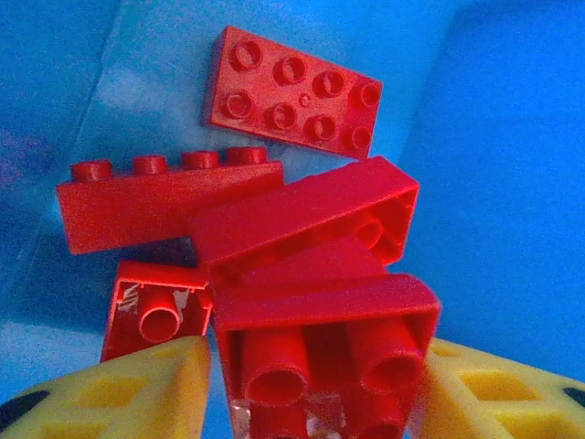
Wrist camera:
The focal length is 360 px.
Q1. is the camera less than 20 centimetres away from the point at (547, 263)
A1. Yes

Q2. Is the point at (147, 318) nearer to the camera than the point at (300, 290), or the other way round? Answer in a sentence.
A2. That would be the point at (300, 290).

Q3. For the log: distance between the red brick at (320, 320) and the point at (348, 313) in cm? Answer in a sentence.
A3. That's roughly 0.5 centimetres.

